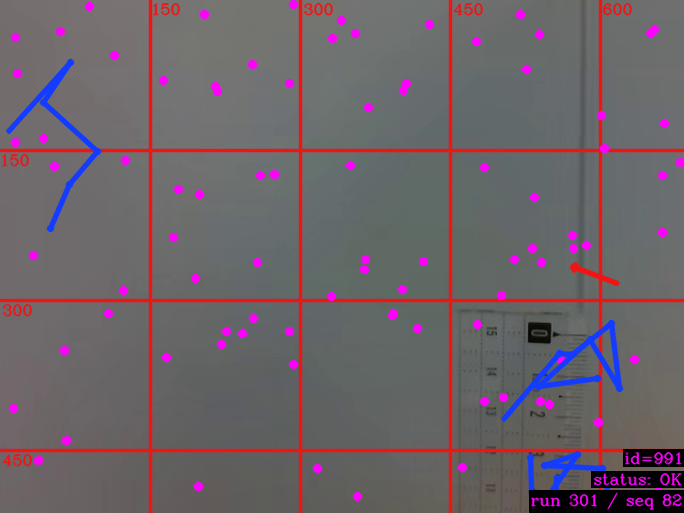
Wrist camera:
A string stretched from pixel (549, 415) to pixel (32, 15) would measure 35 centimeters.
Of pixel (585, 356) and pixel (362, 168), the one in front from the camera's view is pixel (362, 168).
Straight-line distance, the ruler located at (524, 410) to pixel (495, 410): 2 centimeters.
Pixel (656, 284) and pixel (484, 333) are 15 centimeters apart.
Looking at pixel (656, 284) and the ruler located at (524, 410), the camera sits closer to the ruler located at (524, 410).
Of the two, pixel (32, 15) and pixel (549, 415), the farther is pixel (549, 415).
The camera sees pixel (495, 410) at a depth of 38 centimeters.
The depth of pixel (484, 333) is 38 centimeters.
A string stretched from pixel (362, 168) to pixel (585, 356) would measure 19 centimeters.
